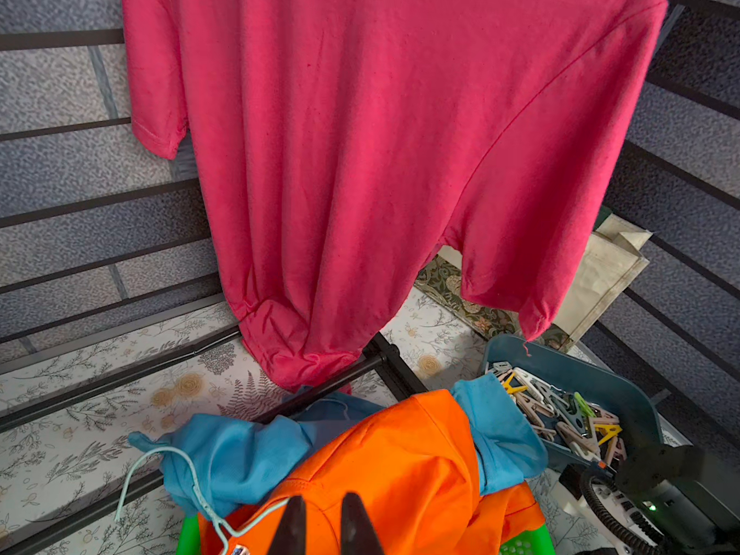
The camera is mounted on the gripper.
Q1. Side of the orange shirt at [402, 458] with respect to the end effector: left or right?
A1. right

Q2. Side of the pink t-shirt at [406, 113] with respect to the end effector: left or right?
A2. right

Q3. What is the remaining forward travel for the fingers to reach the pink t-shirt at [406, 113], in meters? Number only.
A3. 0.270

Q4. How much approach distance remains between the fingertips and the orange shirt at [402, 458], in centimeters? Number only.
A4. 17.2

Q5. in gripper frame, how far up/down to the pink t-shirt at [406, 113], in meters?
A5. up: 0.079

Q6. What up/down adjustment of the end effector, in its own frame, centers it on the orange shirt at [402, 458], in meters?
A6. down: 0.179

